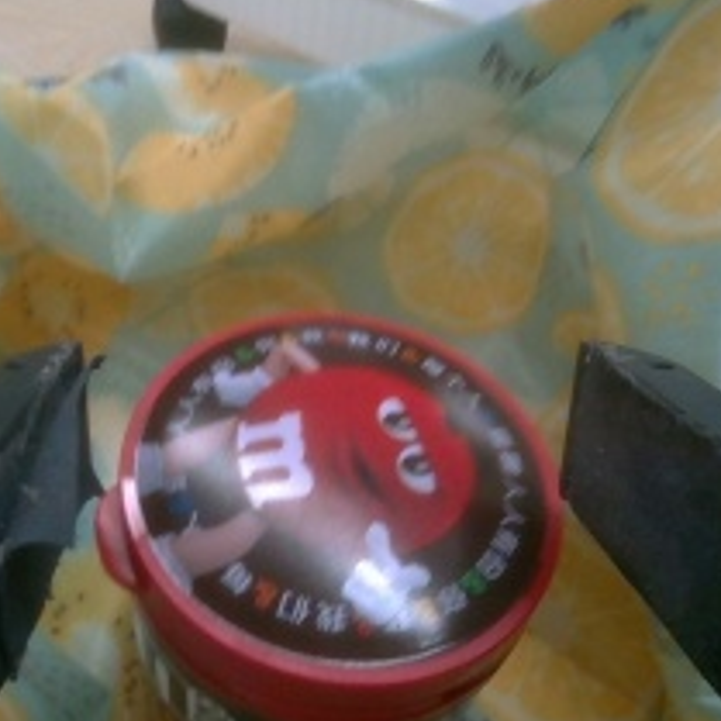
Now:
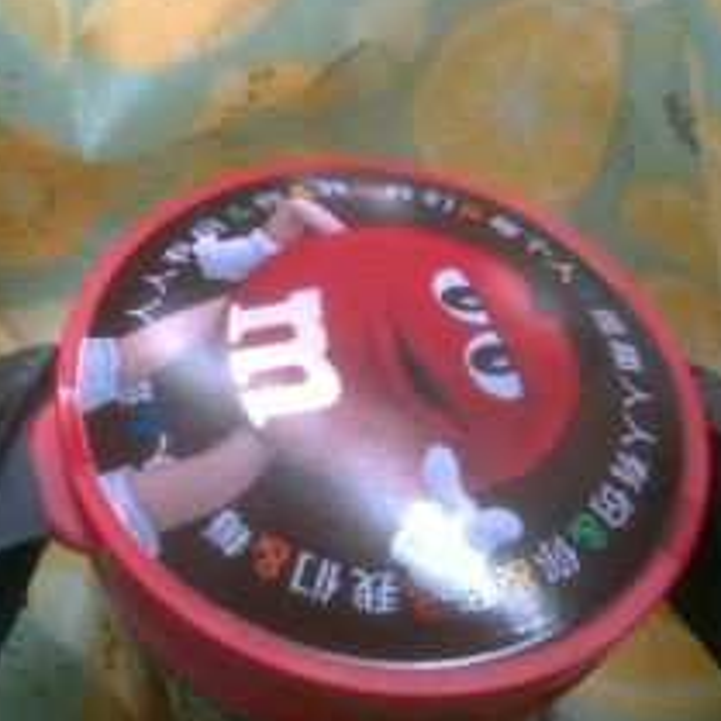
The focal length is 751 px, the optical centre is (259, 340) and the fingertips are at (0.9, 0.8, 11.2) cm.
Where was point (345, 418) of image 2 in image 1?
[315, 504]
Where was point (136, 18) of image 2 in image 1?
[164, 175]
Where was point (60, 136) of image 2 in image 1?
[100, 261]
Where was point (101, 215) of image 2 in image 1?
[124, 324]
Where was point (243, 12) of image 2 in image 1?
[248, 173]
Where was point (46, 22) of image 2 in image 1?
[95, 178]
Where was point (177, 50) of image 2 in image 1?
[196, 199]
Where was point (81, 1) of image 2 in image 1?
[122, 161]
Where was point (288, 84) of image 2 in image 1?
[281, 225]
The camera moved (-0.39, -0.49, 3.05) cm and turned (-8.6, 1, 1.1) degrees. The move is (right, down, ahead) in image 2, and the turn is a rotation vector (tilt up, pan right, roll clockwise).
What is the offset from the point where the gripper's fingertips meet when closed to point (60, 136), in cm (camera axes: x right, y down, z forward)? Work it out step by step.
Match in image 1: (100, 261)
Lens distortion: small
Corrected for the turn = (100, 261) rotated by (8.6, -1, -1.1) degrees = (79, 147)
Parallax in x = 79 - 60 = 19 px
Pixels from centre = 79 - 259 = -180 px
Depth = (focal length * move right - pixels from centre * move ahead) / parallax = (751 * (-0.39) - (-180) * 3.05) / 19 = (-292.89 - (-549)) / 19 = 256.11 / 19 = 13.5 cm
Right of the camera = (x - centre x) * depth / focal length = (60 - 259) * 13.5 / 751 = -3.6 cm
Down from the camera = (y - centre y) * depth / focal length = (136 - 340) * 13.5 / 751 = -3.7 cm
Offset = (right, down, depth) - fingertips = (-3.6, -3.7, 13.5) - (0.9, 0.8, 11.2) = (-4.5, -4.5, 2.3) cm
Would closing now pinch that exact spot? no
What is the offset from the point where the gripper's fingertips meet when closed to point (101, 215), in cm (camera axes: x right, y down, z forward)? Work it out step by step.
Match in image 1: (124, 324)
Lens distortion: small
Corrected for the turn = (124, 324) rotated by (8.6, -1, -1.1) degrees = (107, 213)
Parallax in x = 107 - 101 = 6 px, too small to triangulate
Estimated depth: about 17.5 cm
Right of the camera = (x - centre x) * depth / focal length = (101 - 259) * 17.5 / 751 = -3.7 cm
Down from the camera = (y - centre y) * depth / focal length = (215 - 340) * 17.5 / 751 = -2.9 cm
Offset = (right, down, depth) - fingertips = (-3.7, -2.9, 17.5) - (0.9, 0.8, 11.2) = (-4.6, -3.7, 6.3) cm
Would closing now pinch that exact spot? no
